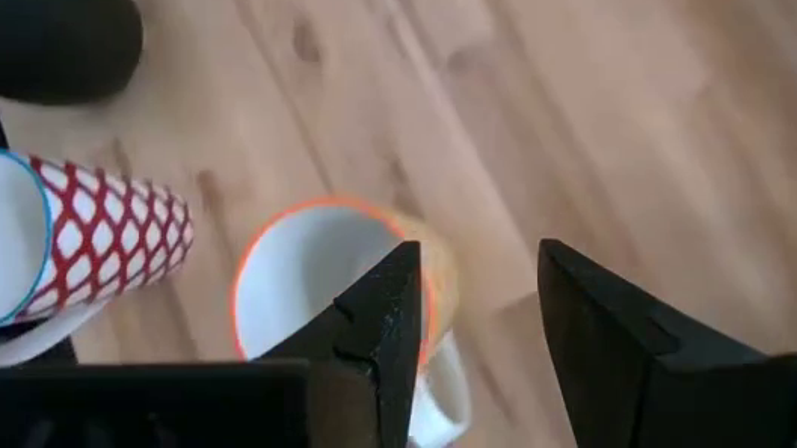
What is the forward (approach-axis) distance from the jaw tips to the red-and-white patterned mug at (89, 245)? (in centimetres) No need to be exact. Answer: 12cm
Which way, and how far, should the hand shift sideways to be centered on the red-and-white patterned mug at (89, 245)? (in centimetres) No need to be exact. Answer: left by 18cm
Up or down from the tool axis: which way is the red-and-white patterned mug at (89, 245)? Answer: down
